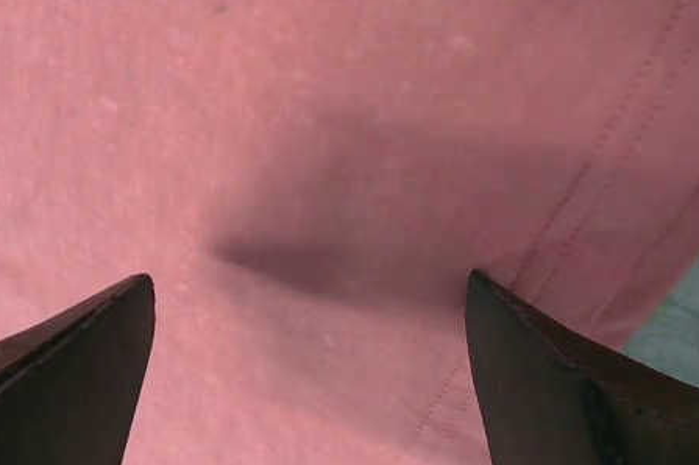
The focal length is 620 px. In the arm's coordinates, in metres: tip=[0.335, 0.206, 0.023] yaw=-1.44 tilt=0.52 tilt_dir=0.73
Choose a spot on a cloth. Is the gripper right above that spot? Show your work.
Cloth: pixel (305, 81)
Spot straight below the gripper: (323, 266)
Offset right in the picture ~ -0.005 m
Offset up in the picture ~ 0.048 m
Picture right, in the arm's axes = (cos(yaw), sin(yaw)) = (cos(-1.44), sin(-1.44)) = (0.130, -0.991)
Picture up, in the arm's axes = (-sin(yaw), cos(yaw)) = (0.991, 0.130)
Move = offset right * picture right + offset up * picture up = -0.005 * (0.130, -0.991) + 0.048 * (0.991, 0.130) = (0.047, 0.011) m
Goal = tip + move = (0.335, 0.206) + (0.047, 0.011) = (0.382, 0.217) m
Length of the move = sqrt(0.047**2 + 0.011**2) = 0.048 m
Lined up (within 0.02 m)? 0.048 >= 0.02, so no
